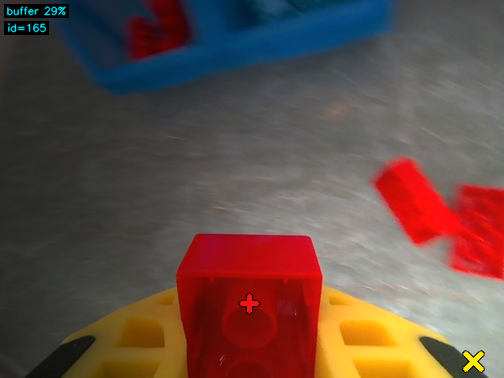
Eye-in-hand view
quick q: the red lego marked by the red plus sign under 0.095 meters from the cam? yes
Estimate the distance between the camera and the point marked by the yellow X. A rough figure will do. around 0.22 meters
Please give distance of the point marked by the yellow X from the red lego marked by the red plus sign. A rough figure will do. around 0.24 meters
